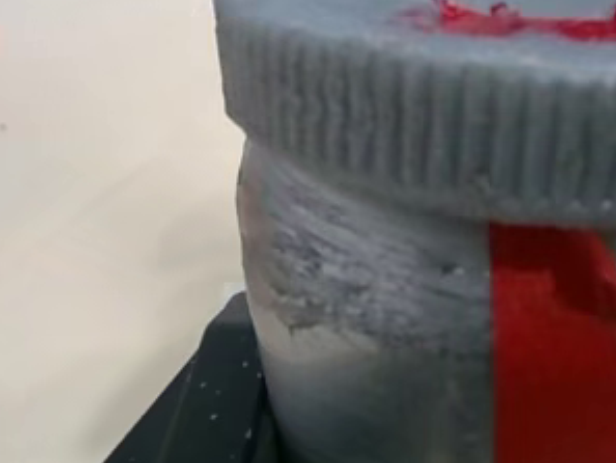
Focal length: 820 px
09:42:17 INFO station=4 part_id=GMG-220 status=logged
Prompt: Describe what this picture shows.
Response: A close-up of a grey container with a ridged lid, a scuffed side and a red vertical band, against a pale surface with a dark speckled object at the lower left.

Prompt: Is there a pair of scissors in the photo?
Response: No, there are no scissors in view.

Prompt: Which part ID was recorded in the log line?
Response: GMG-220

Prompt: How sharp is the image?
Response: Soft and somewhat blurry

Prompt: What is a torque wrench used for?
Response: It is used to tighten a bolt or nut to a specific torque.

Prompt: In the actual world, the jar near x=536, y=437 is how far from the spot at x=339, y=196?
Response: 21 mm

